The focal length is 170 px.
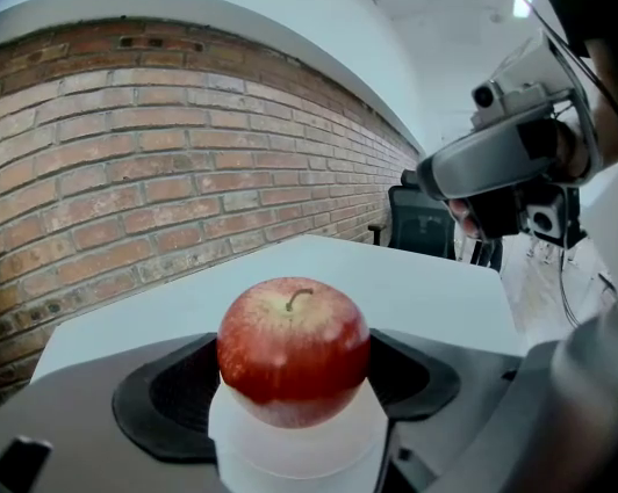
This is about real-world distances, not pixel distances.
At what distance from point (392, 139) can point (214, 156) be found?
150.2cm

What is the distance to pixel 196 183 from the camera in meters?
0.36

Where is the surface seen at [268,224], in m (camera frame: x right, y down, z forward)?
(-0.125, -0.070, 0.539)

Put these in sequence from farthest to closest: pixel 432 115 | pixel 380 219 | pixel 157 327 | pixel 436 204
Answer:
pixel 432 115 > pixel 380 219 > pixel 436 204 > pixel 157 327

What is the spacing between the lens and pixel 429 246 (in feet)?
3.59

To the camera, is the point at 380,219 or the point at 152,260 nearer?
the point at 152,260

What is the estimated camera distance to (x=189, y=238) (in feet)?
1.21

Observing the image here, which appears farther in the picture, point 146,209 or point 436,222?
point 436,222

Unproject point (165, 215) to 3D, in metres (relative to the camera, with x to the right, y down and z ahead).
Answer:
(-0.319, -0.074, 0.319)

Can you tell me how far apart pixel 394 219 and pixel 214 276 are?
1242 mm

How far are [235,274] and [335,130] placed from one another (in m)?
0.75

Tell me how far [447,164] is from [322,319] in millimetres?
94

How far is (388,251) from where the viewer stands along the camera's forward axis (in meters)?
0.45

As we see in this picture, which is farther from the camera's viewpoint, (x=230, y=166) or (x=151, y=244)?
(x=230, y=166)

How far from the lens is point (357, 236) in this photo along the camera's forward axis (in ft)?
3.35

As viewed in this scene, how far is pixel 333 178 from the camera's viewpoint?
763 mm

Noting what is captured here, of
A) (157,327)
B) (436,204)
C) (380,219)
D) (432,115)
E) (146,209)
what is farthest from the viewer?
(432,115)

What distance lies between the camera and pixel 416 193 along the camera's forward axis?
113.5 cm

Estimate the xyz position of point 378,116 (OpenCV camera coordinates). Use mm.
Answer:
(499, -922, 1056)

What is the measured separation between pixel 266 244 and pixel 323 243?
0.18 m

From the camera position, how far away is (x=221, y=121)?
0.37m

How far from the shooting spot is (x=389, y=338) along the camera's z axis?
67mm

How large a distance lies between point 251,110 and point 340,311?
0.58m
